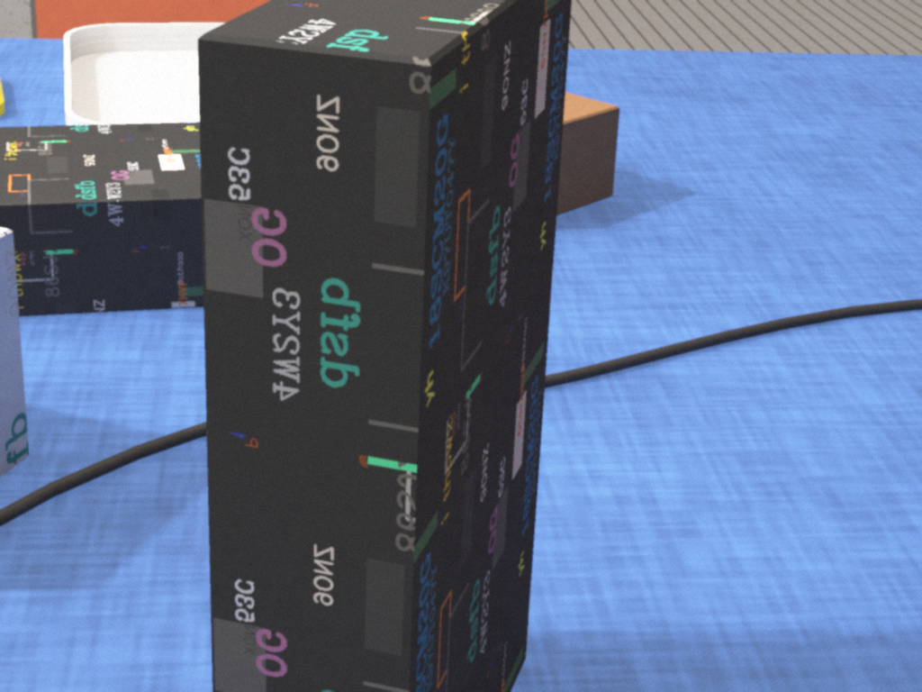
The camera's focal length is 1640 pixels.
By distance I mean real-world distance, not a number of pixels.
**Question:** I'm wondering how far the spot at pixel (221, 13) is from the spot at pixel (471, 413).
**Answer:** roughly 3313 mm

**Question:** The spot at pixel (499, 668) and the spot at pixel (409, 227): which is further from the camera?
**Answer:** The spot at pixel (499, 668), I'd say.

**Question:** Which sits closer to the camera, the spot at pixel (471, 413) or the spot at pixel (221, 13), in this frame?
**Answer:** the spot at pixel (471, 413)

